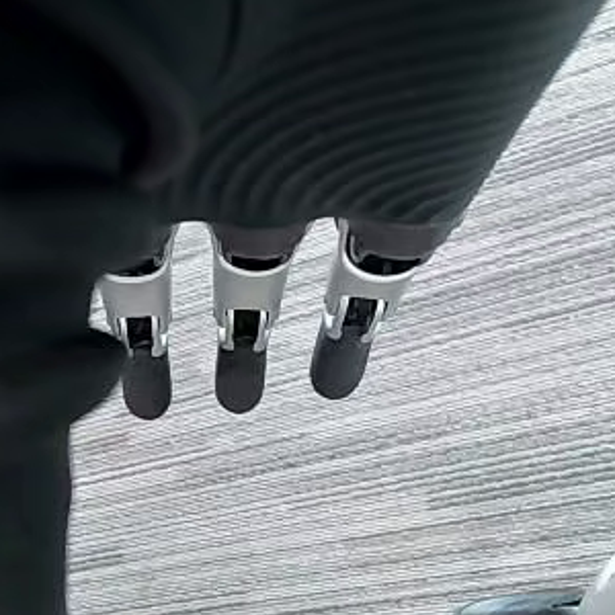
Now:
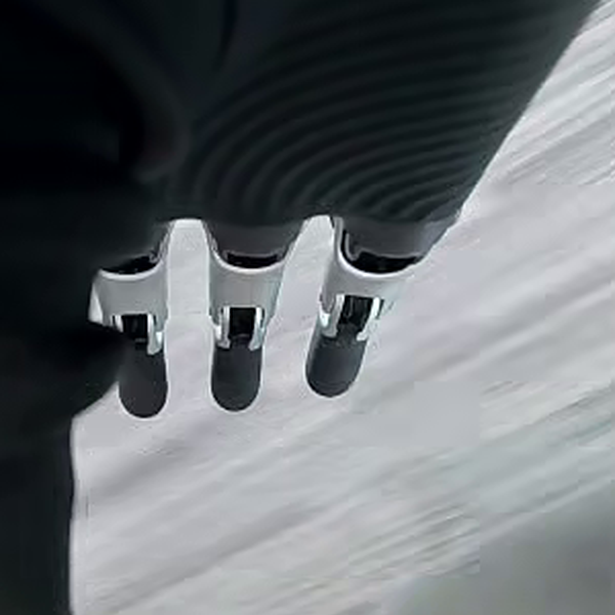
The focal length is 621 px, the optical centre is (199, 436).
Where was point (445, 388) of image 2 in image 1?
[285, 485]
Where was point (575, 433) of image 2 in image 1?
[371, 559]
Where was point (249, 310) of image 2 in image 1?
on the gripper
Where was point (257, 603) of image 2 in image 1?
out of view
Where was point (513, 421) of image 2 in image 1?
[328, 532]
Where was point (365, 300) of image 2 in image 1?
on the gripper
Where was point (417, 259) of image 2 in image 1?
on the gripper
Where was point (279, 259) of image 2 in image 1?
on the gripper
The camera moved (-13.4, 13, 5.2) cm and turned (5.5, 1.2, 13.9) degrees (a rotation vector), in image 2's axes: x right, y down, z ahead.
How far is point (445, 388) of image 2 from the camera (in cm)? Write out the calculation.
In image 1: (285, 485)
Lens distortion: small
Corrected for the turn = (285, 485) rotated by (-5.5, -1.2, -13.9) degrees = (289, 524)
Disparity in x = 289 − 445 = -156 px
Pixels from centre = 289 − 199 = 90 px
Depth = (focal length × move right − pixels from centre × move ahead) / disparity = (621 × (-13.4) − 90 × 5.2) / (-156) = (-8321.4 − 468) / (-156) = -8789.4 / (-156) = 56.3 cm
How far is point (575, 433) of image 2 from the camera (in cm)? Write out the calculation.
In image 1: (371, 559)
Lens distortion: small
Corrected for the turn = (371, 559) rotated by (-5.5, -1.2, -13.9) degrees = (393, 576)
Disparity in x = 393 − 575 = -182 px
Pixels from centre = 393 − 199 = 194 px
Depth = (focal length × move right − pixels from centre × move ahead) / disparity = (621 × (-13.4) − 194 × 5.2) / (-182) = (-8321.4 − 1008.8) / (-182) = -9330.2 / (-182) = 51.3 cm
